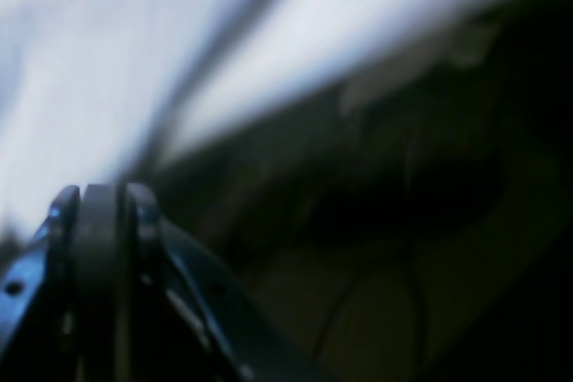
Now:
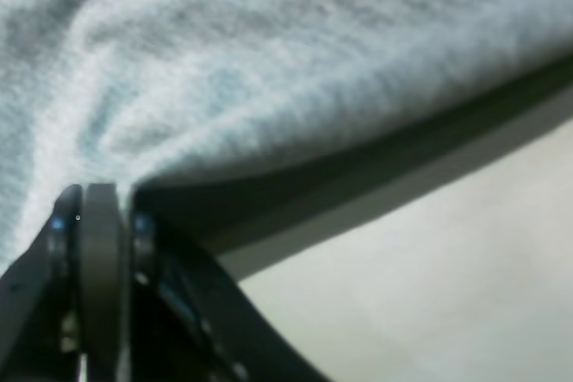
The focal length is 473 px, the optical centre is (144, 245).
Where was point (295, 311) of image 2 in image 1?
[195, 108]
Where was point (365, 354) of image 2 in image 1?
[237, 111]
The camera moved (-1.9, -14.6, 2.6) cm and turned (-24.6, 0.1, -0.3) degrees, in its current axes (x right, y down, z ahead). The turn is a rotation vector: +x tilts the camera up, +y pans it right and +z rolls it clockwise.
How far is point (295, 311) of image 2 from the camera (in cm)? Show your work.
Match in image 1: (195, 108)
Lens distortion: small
Corrected for the turn = (195, 108) rotated by (24.6, -0.1, 0.3) degrees = (209, -162)
Disparity in y = -162 − 311 = -473 px
Pixels from centre = -162 − 245 = -407 px
Depth = (focal length × move down − pixels from centre × move ahead) ÷ disparity = (473 × (-14.6) − (-407) × 2.6) ÷ (-473) = (-6905.8 − (-1058.2)) ÷ (-473) = -5847.6 ÷ (-473) = 12.4 cm
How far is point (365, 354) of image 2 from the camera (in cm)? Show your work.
Match in image 1: (237, 111)
Lens distortion: small
Corrected for the turn = (237, 111) rotated by (24.6, -0.1, 0.3) degrees = (262, -157)
Disparity in y = -157 − 354 = -511 px
Pixels from centre = -157 − 245 = -402 px
Depth = (focal length × move down − pixels from centre × move ahead) ÷ disparity = (473 × (-14.6) − (-402) × 2.6) ÷ (-511) = (-6905.8 − (-1045.2)) ÷ (-511) = -5860.6 ÷ (-511) = 11.5 cm
